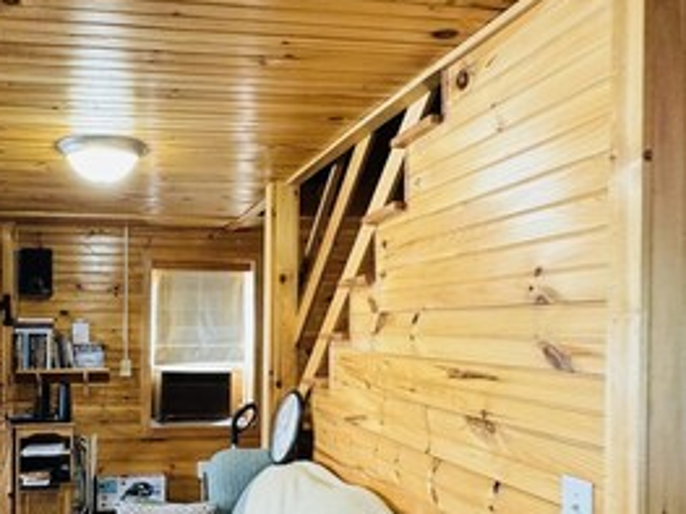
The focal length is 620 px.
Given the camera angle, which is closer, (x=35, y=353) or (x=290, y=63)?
(x=290, y=63)

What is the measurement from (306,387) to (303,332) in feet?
1.24

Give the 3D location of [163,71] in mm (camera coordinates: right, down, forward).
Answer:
(-555, -541, 1846)

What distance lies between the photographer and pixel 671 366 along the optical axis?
118 centimetres

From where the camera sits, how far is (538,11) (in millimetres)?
1529

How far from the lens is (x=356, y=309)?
2414mm

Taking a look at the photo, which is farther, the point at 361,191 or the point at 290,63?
the point at 361,191

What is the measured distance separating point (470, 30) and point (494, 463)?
1.07 metres

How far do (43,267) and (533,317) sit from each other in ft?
12.3

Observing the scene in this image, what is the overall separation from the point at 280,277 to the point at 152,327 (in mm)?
1819

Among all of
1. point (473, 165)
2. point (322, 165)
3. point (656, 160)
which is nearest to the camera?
point (656, 160)

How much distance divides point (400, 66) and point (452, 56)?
0.53 feet

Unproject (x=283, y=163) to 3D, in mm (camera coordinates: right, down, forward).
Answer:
(-320, -422, 2993)

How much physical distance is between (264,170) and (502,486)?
2.04 metres

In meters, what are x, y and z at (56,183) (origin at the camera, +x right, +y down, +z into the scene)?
(-1.62, -0.40, 3.27)

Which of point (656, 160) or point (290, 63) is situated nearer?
point (656, 160)

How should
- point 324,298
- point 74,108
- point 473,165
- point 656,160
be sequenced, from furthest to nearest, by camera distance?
point 324,298, point 74,108, point 473,165, point 656,160

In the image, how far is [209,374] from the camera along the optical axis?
182 inches

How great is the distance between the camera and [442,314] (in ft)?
5.96

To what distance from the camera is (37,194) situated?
11.5ft

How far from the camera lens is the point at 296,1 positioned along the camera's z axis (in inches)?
59.2

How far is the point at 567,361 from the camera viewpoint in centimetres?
132

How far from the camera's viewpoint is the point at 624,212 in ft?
3.97
